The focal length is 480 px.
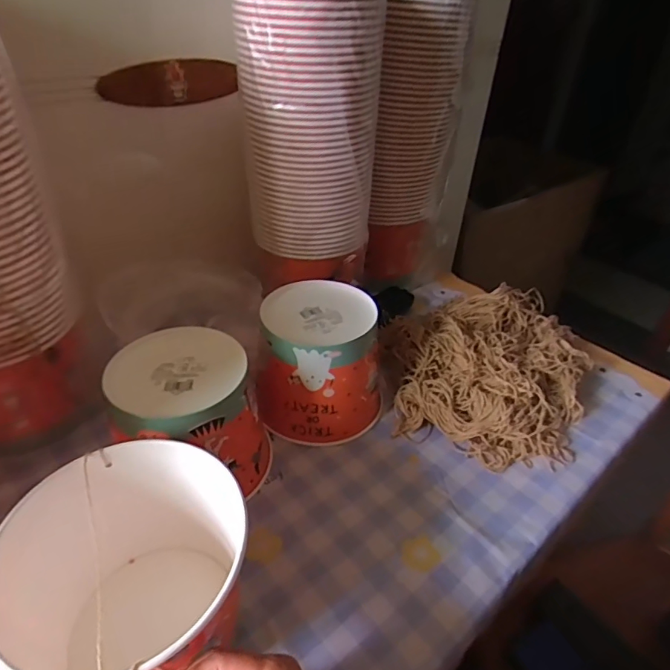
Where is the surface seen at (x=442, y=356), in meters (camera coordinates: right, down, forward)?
(0.137, 0.027, 0.611)

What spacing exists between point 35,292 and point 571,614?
0.78m

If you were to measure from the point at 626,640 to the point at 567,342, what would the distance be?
0.41 meters

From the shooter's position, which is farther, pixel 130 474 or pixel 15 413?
pixel 15 413

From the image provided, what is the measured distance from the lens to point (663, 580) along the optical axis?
2.662 feet

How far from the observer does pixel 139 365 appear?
46.3 centimetres

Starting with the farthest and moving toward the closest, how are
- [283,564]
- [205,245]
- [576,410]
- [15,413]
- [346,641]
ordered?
1. [205,245]
2. [576,410]
3. [15,413]
4. [283,564]
5. [346,641]

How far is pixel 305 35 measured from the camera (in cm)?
48.3

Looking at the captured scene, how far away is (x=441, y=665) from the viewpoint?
381mm

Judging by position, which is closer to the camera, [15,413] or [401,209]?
[15,413]

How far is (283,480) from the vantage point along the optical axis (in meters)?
0.51

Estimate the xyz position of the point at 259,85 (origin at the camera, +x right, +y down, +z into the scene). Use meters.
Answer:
(-0.083, -0.273, 0.523)

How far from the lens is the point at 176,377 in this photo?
17.96 inches

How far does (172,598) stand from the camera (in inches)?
16.96

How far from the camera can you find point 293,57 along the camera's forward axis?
495 millimetres

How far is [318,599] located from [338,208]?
17.15 inches

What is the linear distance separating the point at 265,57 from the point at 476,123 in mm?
670

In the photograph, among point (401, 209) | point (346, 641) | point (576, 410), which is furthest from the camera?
point (401, 209)

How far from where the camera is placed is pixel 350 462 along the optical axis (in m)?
0.53

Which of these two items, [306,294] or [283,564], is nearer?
[283,564]

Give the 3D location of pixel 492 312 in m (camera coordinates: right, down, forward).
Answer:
(0.224, -0.032, 0.678)

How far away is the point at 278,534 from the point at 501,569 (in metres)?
0.21

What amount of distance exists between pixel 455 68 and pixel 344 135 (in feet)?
0.69
